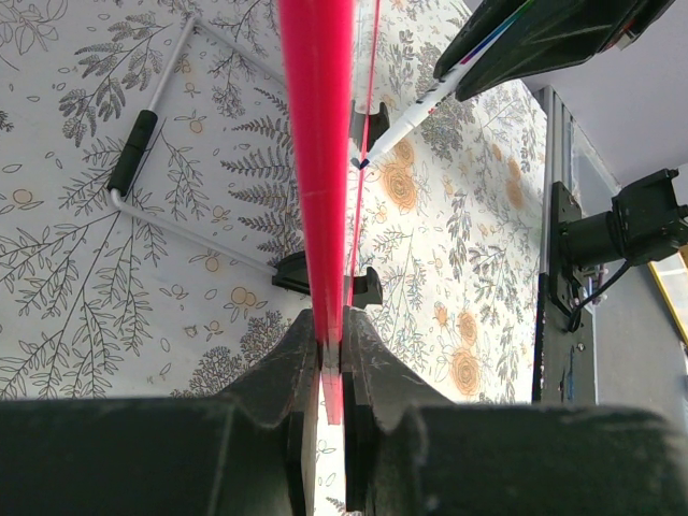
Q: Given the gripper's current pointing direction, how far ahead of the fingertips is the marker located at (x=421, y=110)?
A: About 0.128 m
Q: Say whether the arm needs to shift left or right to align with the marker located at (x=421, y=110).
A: Right
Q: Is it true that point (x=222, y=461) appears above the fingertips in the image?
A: No
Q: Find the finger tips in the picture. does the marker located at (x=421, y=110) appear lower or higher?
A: Higher
